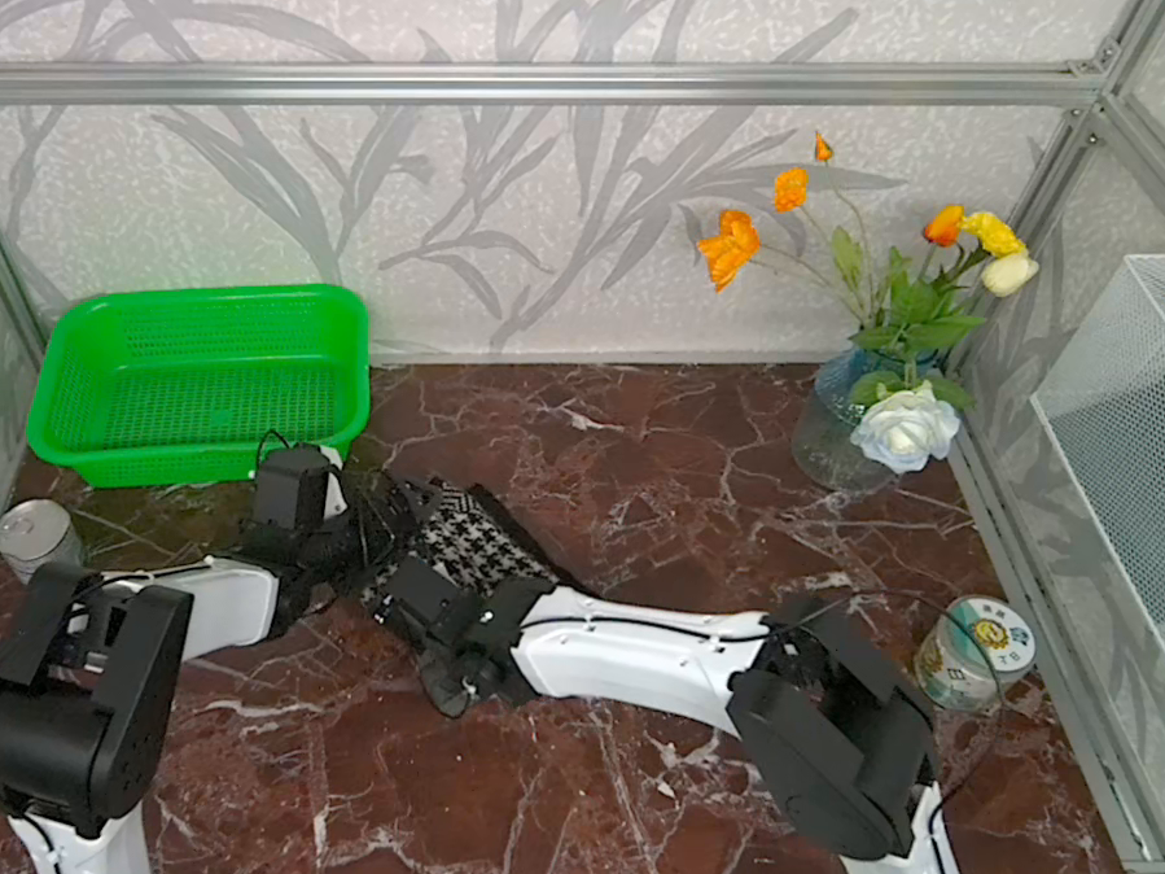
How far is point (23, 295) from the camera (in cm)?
116.3
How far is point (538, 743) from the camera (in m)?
0.914
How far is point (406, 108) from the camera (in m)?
1.013
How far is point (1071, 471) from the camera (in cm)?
86.3
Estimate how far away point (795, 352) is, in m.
1.282
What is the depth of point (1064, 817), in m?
0.870
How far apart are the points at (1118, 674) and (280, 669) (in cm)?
86.3
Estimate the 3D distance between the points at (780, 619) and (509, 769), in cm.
42.5
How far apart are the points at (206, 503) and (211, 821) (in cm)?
36.3
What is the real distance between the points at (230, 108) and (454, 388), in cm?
42.2
